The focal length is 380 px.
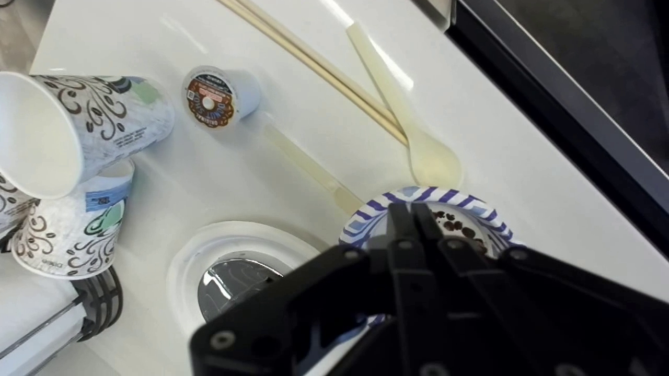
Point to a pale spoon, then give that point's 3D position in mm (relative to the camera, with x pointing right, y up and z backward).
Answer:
(434, 162), at (73, 20, -290)

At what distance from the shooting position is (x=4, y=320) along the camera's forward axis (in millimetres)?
346

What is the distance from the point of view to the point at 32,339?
37.1 centimetres

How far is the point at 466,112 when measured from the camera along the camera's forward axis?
0.278 meters

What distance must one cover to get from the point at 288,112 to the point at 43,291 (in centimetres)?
31.1

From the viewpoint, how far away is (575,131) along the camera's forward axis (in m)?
0.308

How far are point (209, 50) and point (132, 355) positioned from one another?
42.2 centimetres

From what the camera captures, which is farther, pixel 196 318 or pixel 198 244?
pixel 196 318

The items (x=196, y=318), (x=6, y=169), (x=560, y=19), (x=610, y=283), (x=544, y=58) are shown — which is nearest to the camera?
(x=610, y=283)

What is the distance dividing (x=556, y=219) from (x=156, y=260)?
39.6cm

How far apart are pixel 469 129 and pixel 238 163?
200 mm

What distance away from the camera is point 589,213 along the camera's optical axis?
0.921ft

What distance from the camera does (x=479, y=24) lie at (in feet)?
0.981

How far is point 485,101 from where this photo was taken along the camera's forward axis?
27.2 cm

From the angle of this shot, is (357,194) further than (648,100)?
No

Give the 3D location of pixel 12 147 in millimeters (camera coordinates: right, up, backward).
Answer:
(-217, 28, -256)

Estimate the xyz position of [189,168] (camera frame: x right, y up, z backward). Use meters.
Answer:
(-0.142, 0.020, -0.367)

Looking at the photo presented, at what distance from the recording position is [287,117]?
1.042 ft
